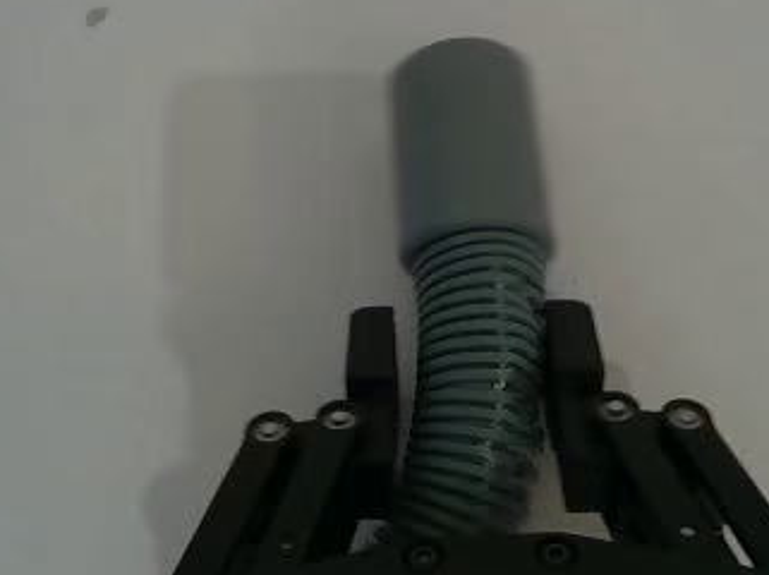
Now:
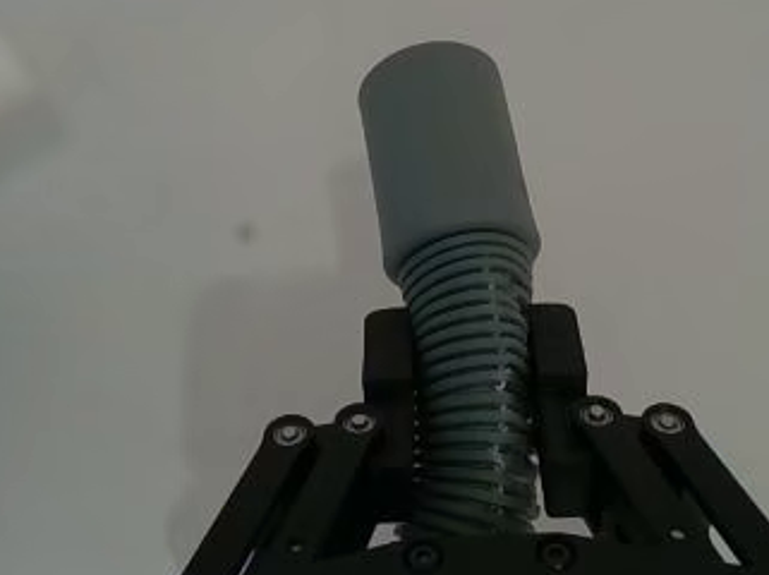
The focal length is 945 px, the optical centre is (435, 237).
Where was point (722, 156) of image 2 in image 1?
out of view
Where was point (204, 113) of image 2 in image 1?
out of view
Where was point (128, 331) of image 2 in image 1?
out of view
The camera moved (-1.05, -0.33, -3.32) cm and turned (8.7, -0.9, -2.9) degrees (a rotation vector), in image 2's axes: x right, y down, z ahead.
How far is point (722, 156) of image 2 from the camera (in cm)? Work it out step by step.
Match in image 1: out of view, so can't triangulate
Depth by eye ~ 22.5 cm
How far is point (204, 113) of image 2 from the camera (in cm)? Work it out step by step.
Match in image 1: out of view, so can't triangulate
Depth by eye ~ 23.2 cm
